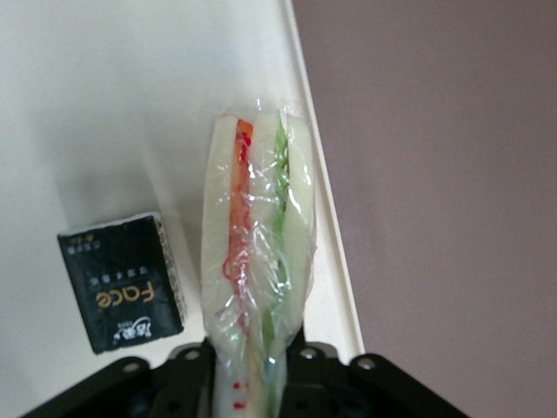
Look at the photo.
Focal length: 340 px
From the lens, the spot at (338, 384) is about 4 inches away.
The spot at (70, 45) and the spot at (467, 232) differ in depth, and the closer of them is the spot at (70, 45).
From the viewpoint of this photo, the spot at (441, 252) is 10 inches away.
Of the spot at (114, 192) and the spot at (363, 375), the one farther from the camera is the spot at (114, 192).
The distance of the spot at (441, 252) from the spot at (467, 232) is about 1 inch.
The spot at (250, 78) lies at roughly 8 inches from the camera.
